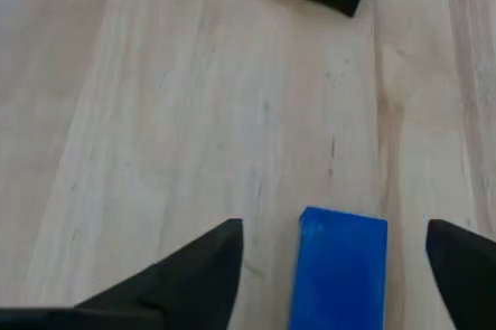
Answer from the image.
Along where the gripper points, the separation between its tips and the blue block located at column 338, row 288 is 0.014 m.
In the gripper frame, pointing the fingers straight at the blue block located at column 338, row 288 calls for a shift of 0.004 m right and 0.031 m down.
